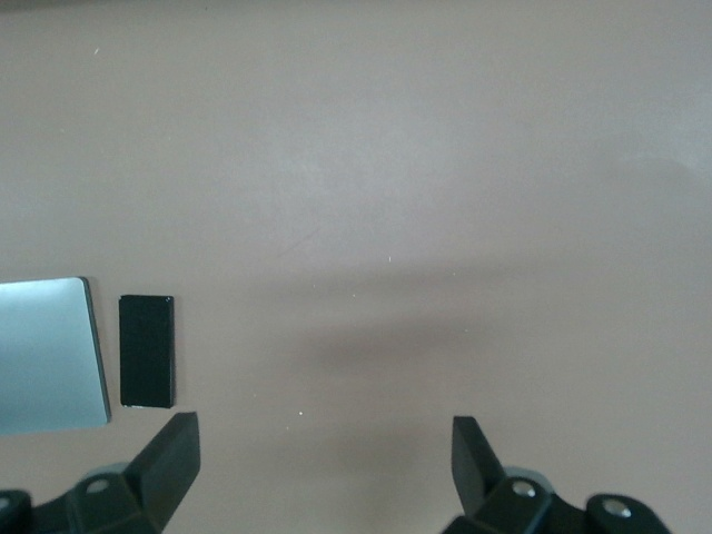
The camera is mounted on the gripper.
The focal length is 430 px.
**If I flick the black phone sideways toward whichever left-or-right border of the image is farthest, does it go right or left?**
right

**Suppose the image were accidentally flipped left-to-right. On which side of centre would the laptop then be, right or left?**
right

